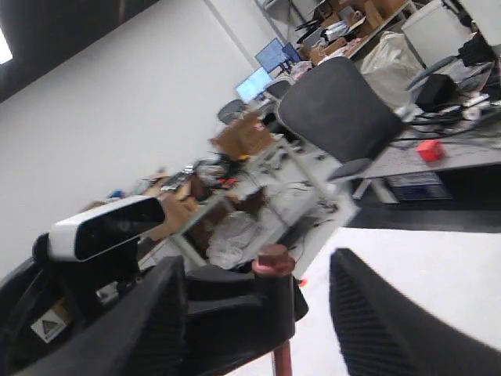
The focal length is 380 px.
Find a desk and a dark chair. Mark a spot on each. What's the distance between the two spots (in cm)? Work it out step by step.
Desk: at (449, 161), depth ~ 66.4 cm
Dark chair: at (337, 113), depth ~ 147.5 cm
Gap in the image plane ~ 20.7 cm
Depth gap = 147.5 - 66.4 = 81.1 cm
Straight-line distance = sqrt(gap in the image plane**2 + depth gap**2) = sqrt(20.7**2 + 81.1**2) = 83.7 cm
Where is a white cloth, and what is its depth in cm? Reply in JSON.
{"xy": [438, 267], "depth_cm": 56.2}
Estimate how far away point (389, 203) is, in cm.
82.8
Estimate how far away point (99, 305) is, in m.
0.246
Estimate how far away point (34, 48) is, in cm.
282.2
